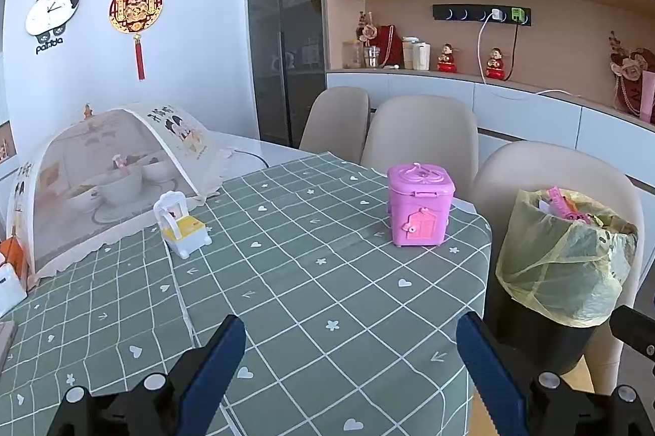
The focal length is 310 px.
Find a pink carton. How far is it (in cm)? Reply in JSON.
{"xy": [421, 189], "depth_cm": 35.8}
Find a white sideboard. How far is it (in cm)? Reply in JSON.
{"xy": [566, 123], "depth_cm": 80.2}
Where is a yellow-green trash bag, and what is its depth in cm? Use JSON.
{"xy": [563, 269], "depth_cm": 34.2}
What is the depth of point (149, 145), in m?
0.74
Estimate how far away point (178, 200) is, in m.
0.43
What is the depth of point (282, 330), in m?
0.30
